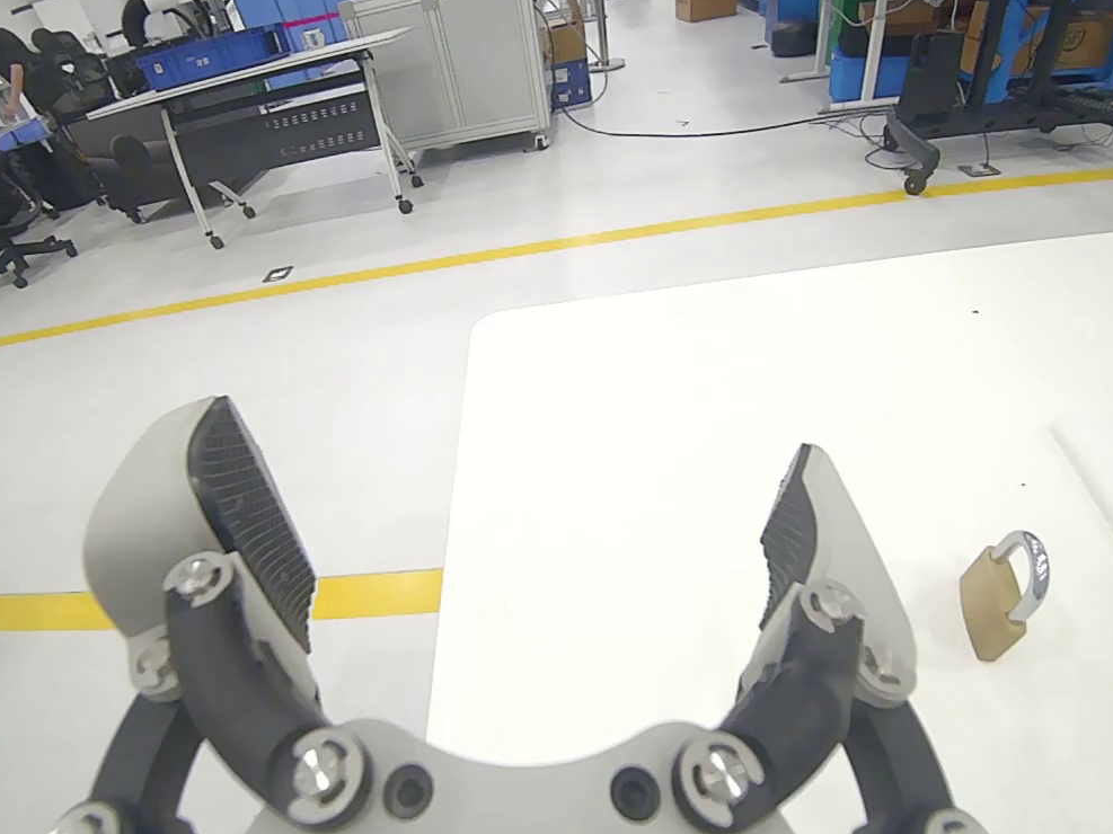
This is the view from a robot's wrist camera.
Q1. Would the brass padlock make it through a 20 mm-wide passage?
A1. no

